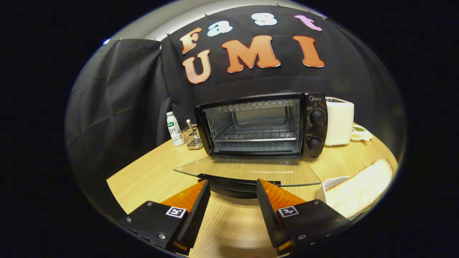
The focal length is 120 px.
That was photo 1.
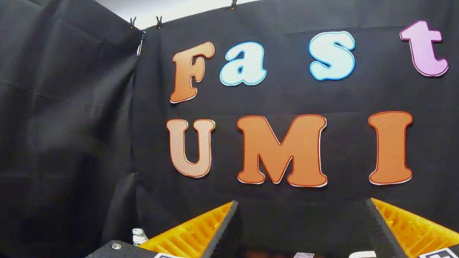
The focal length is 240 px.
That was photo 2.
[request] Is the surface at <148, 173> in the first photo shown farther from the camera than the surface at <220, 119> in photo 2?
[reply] nope
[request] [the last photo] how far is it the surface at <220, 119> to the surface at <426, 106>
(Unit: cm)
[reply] 81
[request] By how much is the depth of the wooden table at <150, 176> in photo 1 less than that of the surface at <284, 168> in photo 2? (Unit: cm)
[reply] 56
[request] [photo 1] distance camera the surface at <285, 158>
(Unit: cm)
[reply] 25
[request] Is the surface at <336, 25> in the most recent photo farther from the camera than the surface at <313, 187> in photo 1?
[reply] yep
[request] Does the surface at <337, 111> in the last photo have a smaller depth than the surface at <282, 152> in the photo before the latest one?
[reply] nope
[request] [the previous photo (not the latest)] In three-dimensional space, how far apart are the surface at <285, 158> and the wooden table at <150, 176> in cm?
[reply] 41
